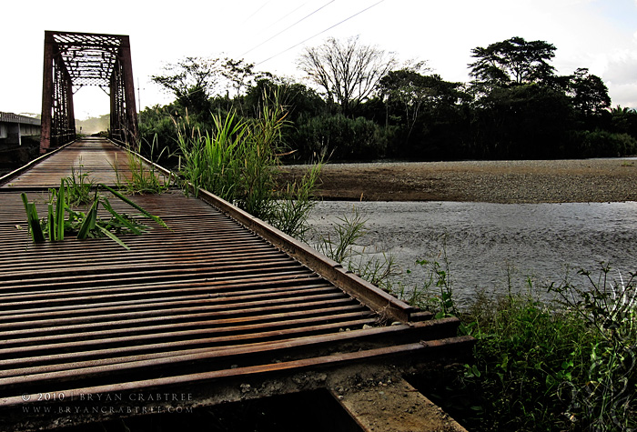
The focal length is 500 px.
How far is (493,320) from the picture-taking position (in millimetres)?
2443

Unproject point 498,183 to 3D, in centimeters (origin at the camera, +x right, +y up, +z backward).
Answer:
(348, 63, -973)

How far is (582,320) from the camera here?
2182mm

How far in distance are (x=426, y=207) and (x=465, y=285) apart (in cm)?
386

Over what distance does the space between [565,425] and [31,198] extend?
4.19 metres

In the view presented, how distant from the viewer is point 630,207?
683 centimetres

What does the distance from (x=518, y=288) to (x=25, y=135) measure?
28320 mm

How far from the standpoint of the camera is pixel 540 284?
3.22m

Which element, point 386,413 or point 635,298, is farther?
point 635,298

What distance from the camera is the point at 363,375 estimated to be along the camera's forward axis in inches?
50.8

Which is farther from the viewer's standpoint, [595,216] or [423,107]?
[423,107]

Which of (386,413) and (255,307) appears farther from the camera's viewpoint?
(255,307)

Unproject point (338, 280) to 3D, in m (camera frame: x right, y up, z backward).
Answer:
(0.08, -0.25, -1.97)

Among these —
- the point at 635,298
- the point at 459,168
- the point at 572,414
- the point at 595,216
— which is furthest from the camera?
the point at 459,168

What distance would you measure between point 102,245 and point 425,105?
23488 millimetres

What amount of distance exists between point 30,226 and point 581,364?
2.59 m

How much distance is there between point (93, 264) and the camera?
2.20m

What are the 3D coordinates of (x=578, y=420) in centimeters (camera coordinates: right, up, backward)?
(76, -60, -147)

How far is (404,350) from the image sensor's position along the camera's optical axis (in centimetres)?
136

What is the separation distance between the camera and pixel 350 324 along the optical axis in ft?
5.06

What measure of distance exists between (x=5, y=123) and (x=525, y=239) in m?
23.5

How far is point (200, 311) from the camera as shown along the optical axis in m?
1.65

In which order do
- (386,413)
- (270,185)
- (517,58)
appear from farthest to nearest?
1. (517,58)
2. (270,185)
3. (386,413)
